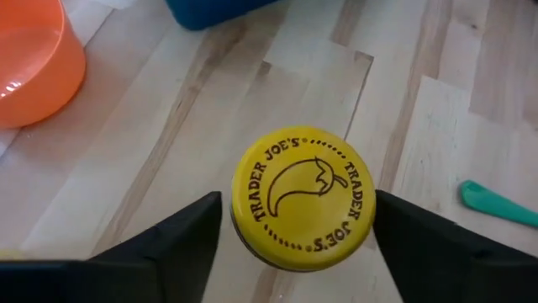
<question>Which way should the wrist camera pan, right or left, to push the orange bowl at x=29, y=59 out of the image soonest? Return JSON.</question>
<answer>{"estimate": "right"}</answer>
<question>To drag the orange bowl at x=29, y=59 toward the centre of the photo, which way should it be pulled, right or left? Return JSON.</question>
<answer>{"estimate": "right"}</answer>
